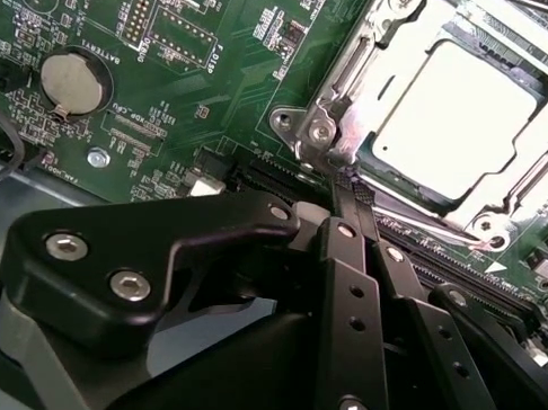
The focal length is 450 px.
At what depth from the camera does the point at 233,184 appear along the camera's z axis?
0.506ft

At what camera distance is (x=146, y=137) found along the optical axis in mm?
163

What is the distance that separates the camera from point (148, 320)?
0.071m

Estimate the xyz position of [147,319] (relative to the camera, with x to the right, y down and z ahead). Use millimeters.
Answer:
(-20, 18, 71)

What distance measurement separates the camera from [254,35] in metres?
0.143

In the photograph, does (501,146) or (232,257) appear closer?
(232,257)

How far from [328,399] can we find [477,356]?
0.180 feet

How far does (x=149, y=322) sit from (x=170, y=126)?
10.2 centimetres

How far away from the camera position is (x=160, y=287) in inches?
3.01

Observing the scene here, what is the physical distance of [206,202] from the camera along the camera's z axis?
0.105 m

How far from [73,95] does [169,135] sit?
0.107 feet

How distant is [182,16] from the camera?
0.143 m

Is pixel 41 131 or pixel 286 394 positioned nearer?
pixel 286 394

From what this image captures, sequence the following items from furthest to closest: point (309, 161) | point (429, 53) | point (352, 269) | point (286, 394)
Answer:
point (309, 161)
point (429, 53)
point (352, 269)
point (286, 394)

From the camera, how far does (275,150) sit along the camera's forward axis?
0.525ft

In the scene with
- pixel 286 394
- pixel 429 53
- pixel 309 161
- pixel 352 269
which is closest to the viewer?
pixel 286 394

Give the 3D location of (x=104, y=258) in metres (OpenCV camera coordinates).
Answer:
(-0.029, 0.009, 0.078)

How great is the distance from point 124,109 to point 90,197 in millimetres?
40

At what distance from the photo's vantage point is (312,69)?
0.146m

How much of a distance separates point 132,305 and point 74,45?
113mm

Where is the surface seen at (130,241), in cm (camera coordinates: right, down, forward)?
(-2.6, 0.7, 8.4)

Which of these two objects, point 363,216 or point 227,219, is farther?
point 363,216

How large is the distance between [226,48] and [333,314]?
3.87 inches
